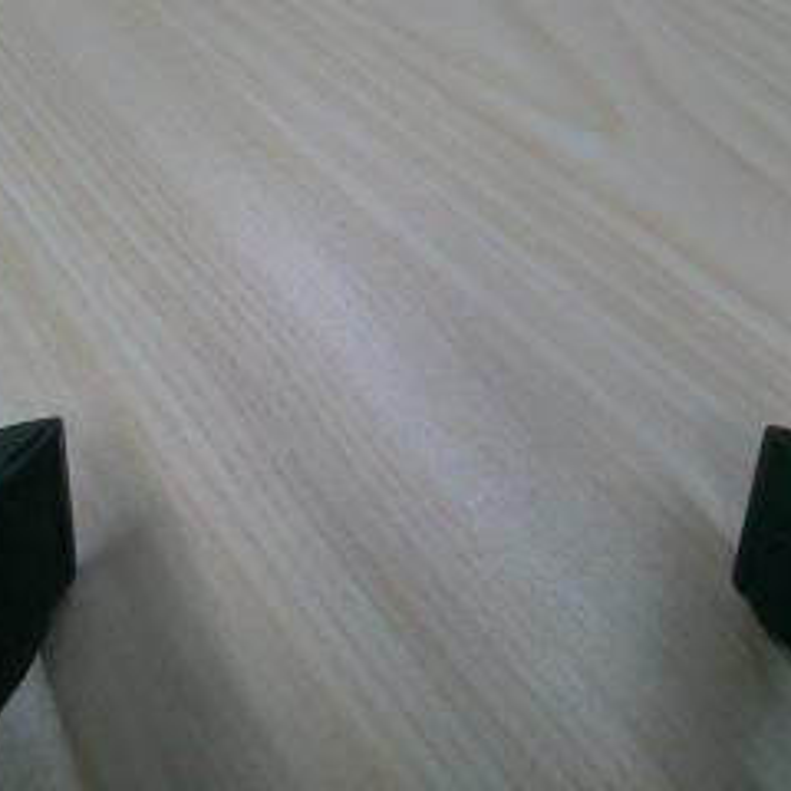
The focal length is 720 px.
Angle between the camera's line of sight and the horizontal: 62 deg
